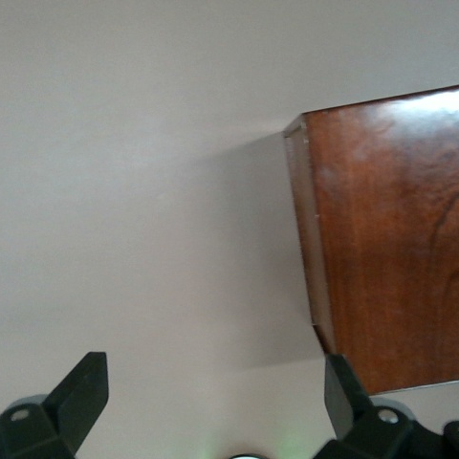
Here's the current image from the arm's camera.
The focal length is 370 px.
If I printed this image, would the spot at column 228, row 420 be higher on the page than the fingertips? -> No
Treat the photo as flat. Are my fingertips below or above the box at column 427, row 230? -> Below
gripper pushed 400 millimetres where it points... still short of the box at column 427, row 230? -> No
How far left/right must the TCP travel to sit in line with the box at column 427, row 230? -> 8.7 inches right
